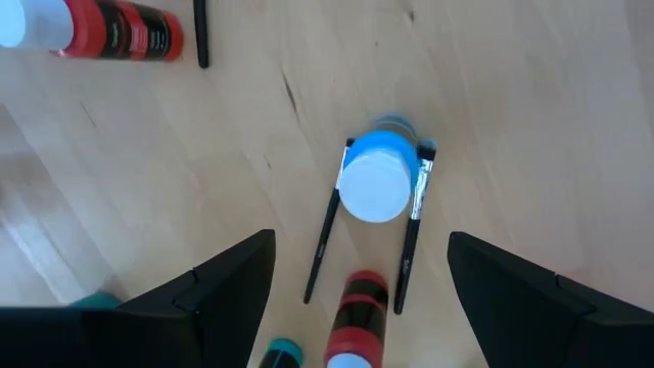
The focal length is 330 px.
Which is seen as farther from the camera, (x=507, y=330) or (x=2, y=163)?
(x=2, y=163)

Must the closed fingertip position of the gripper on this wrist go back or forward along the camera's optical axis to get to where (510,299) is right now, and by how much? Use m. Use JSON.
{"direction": "back", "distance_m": 0.035}

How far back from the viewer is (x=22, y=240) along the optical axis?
32.8 centimetres

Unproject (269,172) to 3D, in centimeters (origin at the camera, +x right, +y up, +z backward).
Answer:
(-4.5, 1.1, -24.3)

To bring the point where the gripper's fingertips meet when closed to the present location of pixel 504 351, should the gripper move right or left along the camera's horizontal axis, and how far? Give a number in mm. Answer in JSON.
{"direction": "right", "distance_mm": 31}

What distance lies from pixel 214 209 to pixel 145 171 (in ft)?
0.21

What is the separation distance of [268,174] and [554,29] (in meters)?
0.20

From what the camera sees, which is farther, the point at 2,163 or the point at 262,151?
the point at 2,163

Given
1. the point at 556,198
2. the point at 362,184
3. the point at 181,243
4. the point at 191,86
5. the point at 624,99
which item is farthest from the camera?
the point at 181,243

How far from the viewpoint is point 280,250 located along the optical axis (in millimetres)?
262

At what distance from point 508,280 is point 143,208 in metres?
0.29

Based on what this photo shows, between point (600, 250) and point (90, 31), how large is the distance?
31.5cm

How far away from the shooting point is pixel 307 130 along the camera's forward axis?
0.23 m

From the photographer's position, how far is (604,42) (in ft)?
0.57

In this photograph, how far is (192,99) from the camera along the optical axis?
0.24 meters

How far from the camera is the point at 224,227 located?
0.27 metres

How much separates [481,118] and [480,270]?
0.14 meters

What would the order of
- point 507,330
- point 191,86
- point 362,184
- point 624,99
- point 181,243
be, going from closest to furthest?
point 507,330 → point 362,184 → point 624,99 → point 191,86 → point 181,243

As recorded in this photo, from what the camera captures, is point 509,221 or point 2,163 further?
point 2,163

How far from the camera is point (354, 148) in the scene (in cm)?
15.0

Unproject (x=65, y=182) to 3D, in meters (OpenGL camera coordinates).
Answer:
(-0.235, 0.004, -0.291)

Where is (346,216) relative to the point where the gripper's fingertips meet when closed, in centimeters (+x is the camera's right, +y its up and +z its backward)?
(0.2, -0.2, -13.1)

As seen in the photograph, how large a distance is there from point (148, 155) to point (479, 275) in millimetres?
259

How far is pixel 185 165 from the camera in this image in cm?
25.8

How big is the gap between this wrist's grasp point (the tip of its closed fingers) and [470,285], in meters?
0.04

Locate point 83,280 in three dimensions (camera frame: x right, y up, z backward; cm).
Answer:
(-24.6, -9.3, -32.6)

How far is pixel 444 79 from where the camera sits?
19.8 centimetres
